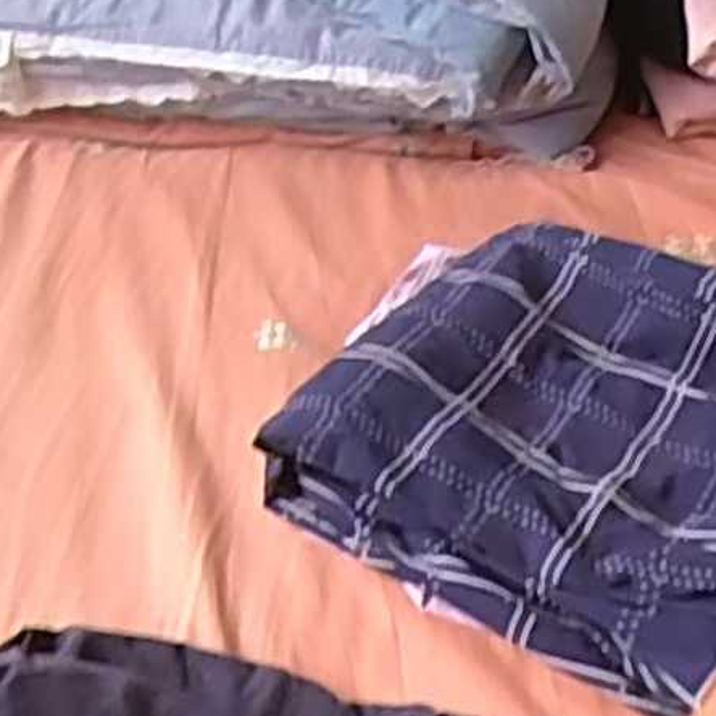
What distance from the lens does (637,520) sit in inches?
20.67

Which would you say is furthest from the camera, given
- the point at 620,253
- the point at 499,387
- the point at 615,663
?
the point at 620,253

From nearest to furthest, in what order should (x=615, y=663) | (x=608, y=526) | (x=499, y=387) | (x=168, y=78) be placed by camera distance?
(x=615, y=663) → (x=608, y=526) → (x=499, y=387) → (x=168, y=78)

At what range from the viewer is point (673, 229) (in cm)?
74.1

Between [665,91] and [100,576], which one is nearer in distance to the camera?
[100,576]

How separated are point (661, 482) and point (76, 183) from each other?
457 millimetres

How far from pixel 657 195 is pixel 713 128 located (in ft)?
0.303

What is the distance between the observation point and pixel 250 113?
2.681 feet

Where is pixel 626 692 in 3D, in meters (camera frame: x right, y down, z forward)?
(0.103, 0.127, 0.467)

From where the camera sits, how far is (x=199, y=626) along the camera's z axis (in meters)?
0.511

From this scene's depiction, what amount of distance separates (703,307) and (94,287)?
35.5cm

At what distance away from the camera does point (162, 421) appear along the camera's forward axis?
0.620 metres

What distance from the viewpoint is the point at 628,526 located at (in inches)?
20.49

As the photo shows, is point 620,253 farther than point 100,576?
Yes

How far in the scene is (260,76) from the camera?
2.526 ft

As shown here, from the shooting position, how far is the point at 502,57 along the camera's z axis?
742 mm

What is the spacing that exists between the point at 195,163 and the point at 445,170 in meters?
0.175

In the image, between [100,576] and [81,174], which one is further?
[81,174]

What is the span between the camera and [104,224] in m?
0.777

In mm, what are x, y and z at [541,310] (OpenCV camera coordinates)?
(96, -25, 621)

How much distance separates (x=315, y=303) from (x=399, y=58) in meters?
0.182

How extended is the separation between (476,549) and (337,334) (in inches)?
8.01

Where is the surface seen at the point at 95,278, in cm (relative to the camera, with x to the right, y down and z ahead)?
(-15.8, -4.9, 73.1)
